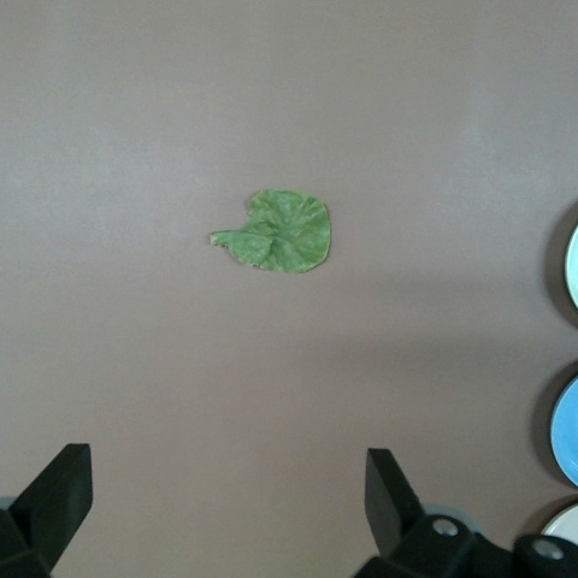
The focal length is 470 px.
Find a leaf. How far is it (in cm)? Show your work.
Pixel: (283, 235)
Edge pixels: (267, 269), (274, 189)
Span in the image = √((274 − 267)² + (269 − 189)²) = 80 px
True span ≈ 9.9 cm
Distance = focal length × true span ÷ span in the image = 470 × 9.9 ÷ 80 = 58.2 cm
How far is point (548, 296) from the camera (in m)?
0.596
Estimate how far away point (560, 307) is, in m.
0.598
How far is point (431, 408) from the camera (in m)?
0.618
